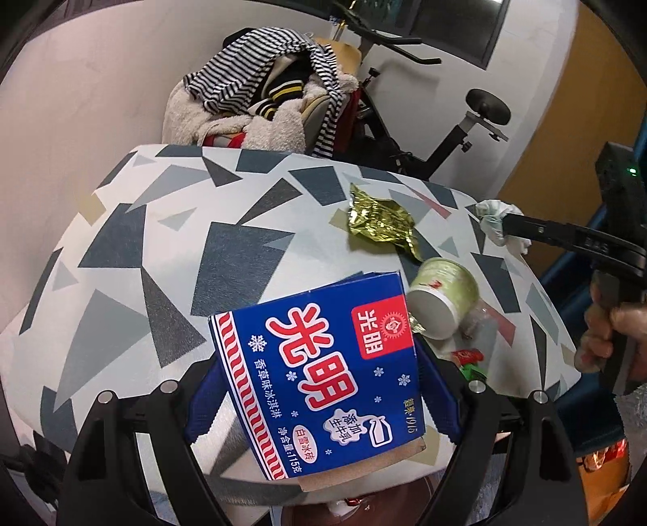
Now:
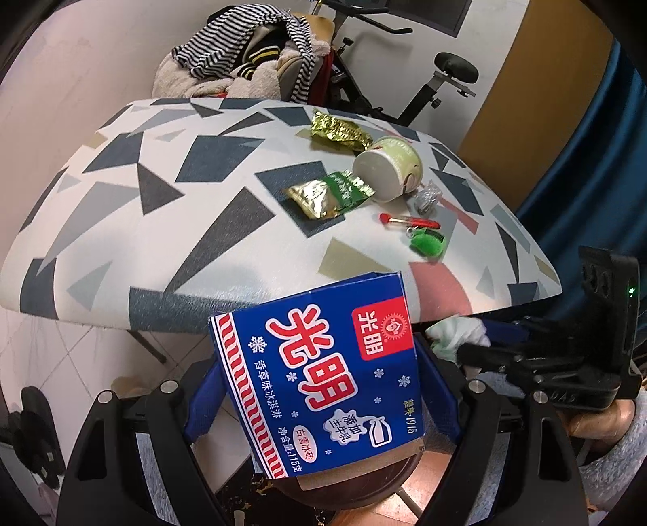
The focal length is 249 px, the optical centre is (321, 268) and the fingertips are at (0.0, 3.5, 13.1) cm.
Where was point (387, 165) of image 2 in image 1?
[444, 309]
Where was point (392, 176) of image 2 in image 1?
[448, 319]
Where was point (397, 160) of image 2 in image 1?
[456, 302]
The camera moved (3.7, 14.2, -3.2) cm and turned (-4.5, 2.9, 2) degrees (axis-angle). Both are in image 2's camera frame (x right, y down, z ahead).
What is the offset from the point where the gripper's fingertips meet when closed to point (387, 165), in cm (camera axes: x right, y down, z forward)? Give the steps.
In image 1: (444, 309)
Lens distortion: too large to triangulate
Depth by eye ≈ 26.7 cm
Right of the camera ≈ 7.6 cm
Down from the camera ≈ -12.1 cm
Offset = (right, down, depth) - fingertips = (7.6, -12.1, 26.7) - (0.0, 3.5, 13.1) = (7.6, -15.6, 13.6) cm
Is that point where the fingertips would close? no
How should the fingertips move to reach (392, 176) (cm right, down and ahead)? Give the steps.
In image 1: (448, 319)
Lens distortion: too large to triangulate
Depth by eye ≈ 27.3 cm
Right of the camera ≈ 8.4 cm
Down from the camera ≈ -11.0 cm
Offset = (right, down, depth) - fingertips = (8.4, -11.0, 27.3) - (0.0, 3.5, 13.1) = (8.4, -14.5, 14.2) cm
Is that point where the fingertips would close? no
